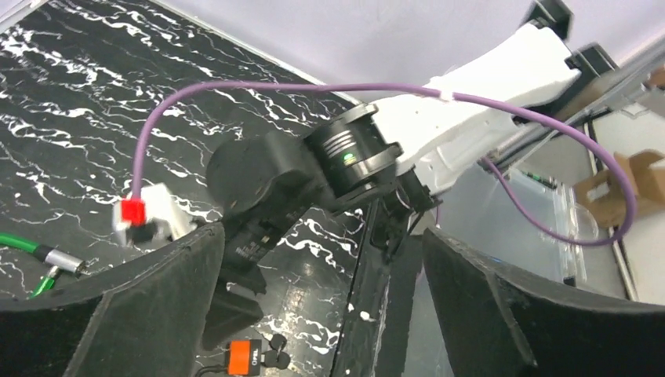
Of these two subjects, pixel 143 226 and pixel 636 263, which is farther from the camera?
pixel 636 263

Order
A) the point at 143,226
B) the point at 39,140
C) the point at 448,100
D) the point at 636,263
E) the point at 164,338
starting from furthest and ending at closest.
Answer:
the point at 636,263 > the point at 39,140 > the point at 448,100 > the point at 143,226 > the point at 164,338

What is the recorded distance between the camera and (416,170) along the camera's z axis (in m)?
0.568

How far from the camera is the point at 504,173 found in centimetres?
87.1

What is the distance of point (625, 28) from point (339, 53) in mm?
521

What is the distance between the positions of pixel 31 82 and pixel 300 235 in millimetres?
502

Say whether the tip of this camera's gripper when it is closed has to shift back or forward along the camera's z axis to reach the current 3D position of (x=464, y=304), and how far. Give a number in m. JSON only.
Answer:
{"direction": "back", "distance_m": 0.045}

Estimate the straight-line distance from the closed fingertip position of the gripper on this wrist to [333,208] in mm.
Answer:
160

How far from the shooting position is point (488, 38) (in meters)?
0.655

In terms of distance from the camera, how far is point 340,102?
78.1 cm

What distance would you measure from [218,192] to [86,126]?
1.392ft

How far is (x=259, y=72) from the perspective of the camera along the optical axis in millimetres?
731

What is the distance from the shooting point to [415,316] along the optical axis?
602mm

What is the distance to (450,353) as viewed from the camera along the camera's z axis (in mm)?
116

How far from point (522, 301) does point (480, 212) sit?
2.565ft

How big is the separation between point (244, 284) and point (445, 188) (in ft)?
1.203

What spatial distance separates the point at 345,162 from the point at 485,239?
586 mm

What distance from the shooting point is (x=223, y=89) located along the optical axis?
674 millimetres

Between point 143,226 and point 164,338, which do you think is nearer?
point 164,338

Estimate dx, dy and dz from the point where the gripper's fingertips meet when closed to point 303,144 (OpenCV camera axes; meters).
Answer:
(-0.018, -0.061, 0.163)

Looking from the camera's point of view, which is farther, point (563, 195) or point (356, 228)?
point (563, 195)

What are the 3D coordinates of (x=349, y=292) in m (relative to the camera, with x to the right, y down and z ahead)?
(0.039, 0.172, 0.580)

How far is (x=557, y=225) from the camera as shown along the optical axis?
0.868m

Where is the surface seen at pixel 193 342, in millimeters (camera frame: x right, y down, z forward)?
(-47, 53, 118)

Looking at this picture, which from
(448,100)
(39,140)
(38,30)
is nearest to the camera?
(448,100)

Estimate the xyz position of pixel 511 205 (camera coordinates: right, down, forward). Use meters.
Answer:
(0.463, 0.034, 0.841)

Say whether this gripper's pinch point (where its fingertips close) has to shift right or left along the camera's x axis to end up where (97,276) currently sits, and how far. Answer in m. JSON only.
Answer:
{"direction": "left", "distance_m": 0.057}
